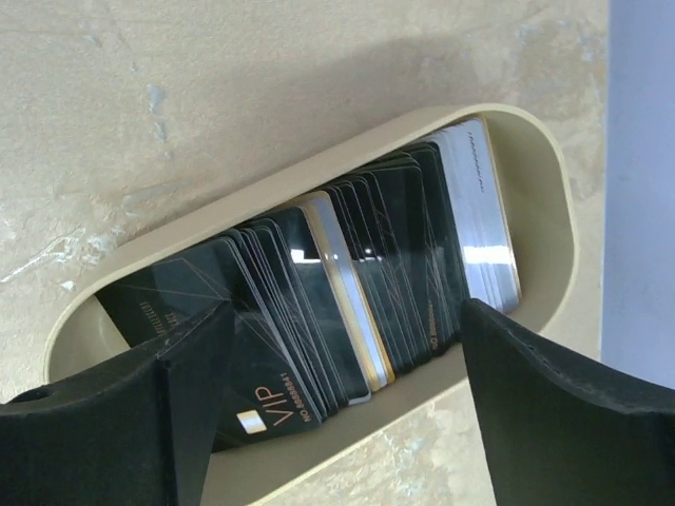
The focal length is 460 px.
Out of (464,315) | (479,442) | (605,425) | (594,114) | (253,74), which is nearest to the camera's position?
(605,425)

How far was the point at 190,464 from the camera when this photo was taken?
0.358 ft

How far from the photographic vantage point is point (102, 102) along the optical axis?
15.5cm

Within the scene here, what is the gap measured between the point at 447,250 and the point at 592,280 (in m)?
0.123

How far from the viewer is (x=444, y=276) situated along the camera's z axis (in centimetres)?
17.5

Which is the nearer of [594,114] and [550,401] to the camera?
[550,401]

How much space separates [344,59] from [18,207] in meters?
0.126

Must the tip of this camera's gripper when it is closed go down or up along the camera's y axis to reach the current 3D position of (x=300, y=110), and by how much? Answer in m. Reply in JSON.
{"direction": "up", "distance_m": 0.072}

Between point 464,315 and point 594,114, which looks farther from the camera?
point 594,114

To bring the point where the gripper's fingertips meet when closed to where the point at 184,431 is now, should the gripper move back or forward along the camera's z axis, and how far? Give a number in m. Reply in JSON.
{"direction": "back", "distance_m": 0.045}

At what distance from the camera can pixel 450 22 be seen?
18.3 centimetres

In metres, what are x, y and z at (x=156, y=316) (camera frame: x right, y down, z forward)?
(-0.059, 0.021, 0.152)

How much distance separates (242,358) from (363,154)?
8.2 cm

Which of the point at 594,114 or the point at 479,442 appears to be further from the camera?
the point at 479,442

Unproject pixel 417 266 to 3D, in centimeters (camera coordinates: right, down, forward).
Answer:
(3.0, 0.5, 17.0)

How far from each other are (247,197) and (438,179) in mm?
68

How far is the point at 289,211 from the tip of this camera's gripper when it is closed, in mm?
36

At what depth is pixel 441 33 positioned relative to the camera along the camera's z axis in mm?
183

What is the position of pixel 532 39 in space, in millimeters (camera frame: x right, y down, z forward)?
(84, -92, 196)

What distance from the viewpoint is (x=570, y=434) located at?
7.5 centimetres

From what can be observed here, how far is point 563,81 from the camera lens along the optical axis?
8.14 inches

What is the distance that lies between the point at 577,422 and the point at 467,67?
159 mm

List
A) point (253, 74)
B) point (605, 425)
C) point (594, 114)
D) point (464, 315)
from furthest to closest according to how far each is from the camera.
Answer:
point (594, 114) → point (253, 74) → point (464, 315) → point (605, 425)

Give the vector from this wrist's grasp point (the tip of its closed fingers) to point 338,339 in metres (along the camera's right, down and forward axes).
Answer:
(-0.003, 0.014, 0.018)

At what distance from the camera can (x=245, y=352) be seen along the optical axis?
15.9 centimetres

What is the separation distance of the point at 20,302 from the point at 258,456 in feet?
0.337

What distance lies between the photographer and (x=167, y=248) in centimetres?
14.3
